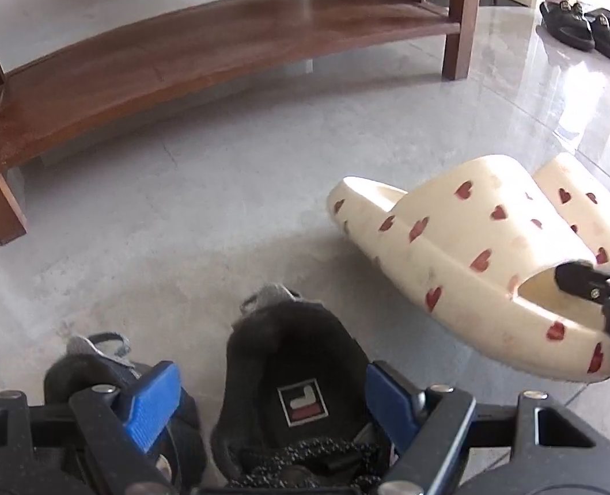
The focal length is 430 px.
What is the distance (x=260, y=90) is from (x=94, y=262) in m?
0.35

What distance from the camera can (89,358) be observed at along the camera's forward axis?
0.21 meters

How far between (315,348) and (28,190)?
0.45 m

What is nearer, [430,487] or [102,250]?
[430,487]

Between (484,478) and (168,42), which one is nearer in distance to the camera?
(484,478)

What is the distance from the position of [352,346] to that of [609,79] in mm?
897

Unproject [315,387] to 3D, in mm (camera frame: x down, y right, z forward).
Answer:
(83, 7, 250)

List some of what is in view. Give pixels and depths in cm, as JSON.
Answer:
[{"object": "black sneaker", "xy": [295, 393], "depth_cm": 25.0}]

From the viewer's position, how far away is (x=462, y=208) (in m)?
0.23

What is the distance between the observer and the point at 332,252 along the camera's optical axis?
0.39 m

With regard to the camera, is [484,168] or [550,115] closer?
[484,168]

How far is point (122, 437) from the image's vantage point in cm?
7.1

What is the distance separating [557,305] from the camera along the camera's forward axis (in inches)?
8.85

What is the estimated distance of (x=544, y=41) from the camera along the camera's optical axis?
0.82 meters

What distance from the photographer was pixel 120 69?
46.7 cm

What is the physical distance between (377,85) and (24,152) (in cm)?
47.6

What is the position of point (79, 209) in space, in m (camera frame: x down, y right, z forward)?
(-0.045, -0.250, 0.438)

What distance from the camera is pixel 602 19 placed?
0.81m
